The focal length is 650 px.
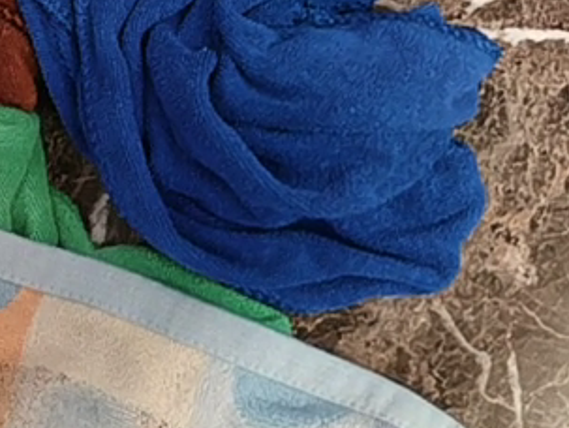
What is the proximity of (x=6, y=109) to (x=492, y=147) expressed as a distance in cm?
17.3

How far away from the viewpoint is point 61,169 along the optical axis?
234mm

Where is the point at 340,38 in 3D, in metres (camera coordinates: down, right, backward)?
(-0.054, 0.017, -0.193)

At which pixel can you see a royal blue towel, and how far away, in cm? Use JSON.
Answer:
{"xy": [248, 47], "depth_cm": 18.7}

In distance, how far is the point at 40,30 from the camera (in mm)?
204

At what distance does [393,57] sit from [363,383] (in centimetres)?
10.9

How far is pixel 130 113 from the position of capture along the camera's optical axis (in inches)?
7.59

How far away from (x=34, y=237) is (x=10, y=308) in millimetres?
26

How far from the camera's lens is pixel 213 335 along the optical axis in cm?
20.9

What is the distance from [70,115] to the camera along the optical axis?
0.216m

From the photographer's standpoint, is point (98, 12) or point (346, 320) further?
point (346, 320)

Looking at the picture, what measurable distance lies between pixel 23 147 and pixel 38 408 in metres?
0.089

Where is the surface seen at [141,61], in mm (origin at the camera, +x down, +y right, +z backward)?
(-48, -47, -200)

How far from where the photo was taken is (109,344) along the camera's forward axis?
20.5 cm

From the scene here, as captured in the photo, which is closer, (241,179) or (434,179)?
(241,179)

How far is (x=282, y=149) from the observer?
18.4cm

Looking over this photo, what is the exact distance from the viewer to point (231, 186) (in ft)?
0.612
